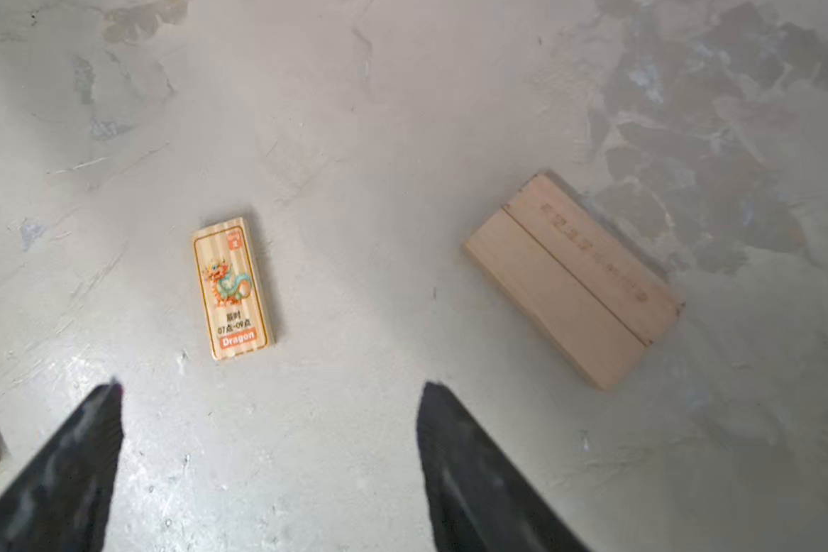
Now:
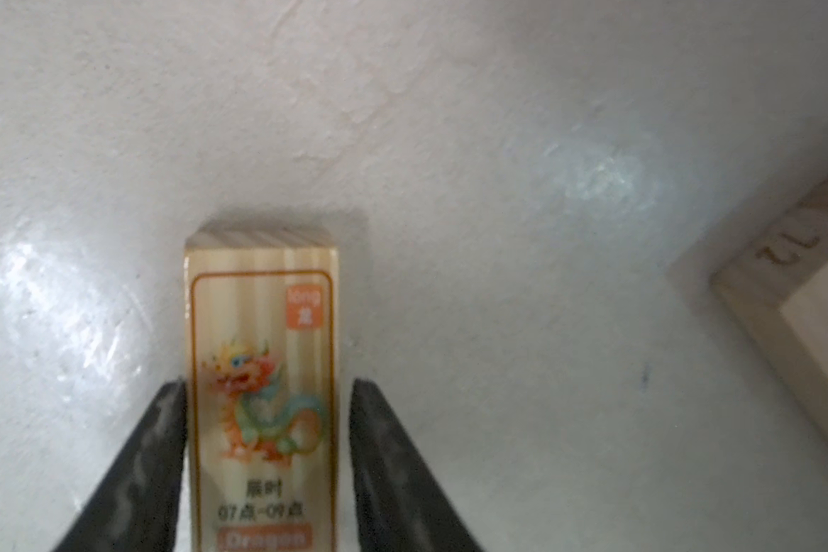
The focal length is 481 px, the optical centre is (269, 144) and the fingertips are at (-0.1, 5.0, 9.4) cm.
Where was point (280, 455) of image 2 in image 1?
[237, 300]
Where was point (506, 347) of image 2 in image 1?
[366, 279]
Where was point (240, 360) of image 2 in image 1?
[215, 266]
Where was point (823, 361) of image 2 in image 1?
[489, 267]
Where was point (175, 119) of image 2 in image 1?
[229, 186]
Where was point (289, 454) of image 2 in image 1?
[240, 299]
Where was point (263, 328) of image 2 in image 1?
[221, 252]
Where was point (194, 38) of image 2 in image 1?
[238, 158]
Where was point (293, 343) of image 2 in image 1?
[233, 255]
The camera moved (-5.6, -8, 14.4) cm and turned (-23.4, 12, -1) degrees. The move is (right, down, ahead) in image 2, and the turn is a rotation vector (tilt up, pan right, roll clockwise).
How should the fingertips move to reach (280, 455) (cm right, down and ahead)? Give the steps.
Same point in image 1: (237, 300)
Lens distortion: small
Without the rotation = (237, 300) rotated by (23.4, -12, 1) degrees = (134, 98)
Disparity in y = 98 - 455 = -357 px
Pixels from centre = 98 - 144 = -46 px
Depth = (focal length · move down - pixels from centre · move ahead) / disparity = (481 · (-8) - (-46) · 14.4) / (-357) = (-3848 - (-662.4)) / (-357) = -3185.6 / (-357) = 8.9 cm
Right of the camera ≈ 0.2 cm
Down from the camera ≈ 5.4 cm
Offset = (right, down, depth) - fingertips = (0.2, 5.4, 8.9) - (-0.1, 5.0, 9.4) = (0.3, 0.4, -0.5) cm
Between the fingers? yes
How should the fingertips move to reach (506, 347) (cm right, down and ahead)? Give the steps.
Same point in image 1: (366, 279)
Lens distortion: small
Without the rotation = (366, 279) rotated by (23.4, -12, 1) degrees = (261, 78)
Disparity in y = 78 - 347 = -269 px
Pixels from centre = 78 - 144 = -66 px
Depth = (focal length · move down - pixels from centre · move ahead) / disparity = (481 · (-8) - (-66) · 14.4) / (-269) = (-3848 - (-950.4)) / (-269) = -2897.6 / (-269) = 10.8 cm
Right of the camera ≈ 5.3 cm
Down from the camera ≈ 4.3 cm
Offset = (right, down, depth) - fingertips = (5.3, 4.3, 10.8) - (-0.1, 5.0, 9.4) = (5.4, -0.7, 1.4) cm
Between the fingers? no
